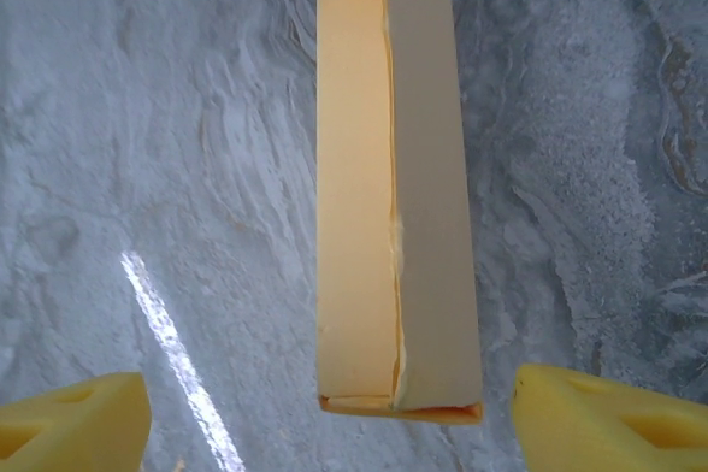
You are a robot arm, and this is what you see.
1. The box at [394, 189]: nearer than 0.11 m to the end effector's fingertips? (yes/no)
yes
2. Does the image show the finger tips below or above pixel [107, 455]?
above
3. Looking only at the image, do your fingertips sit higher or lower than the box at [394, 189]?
lower
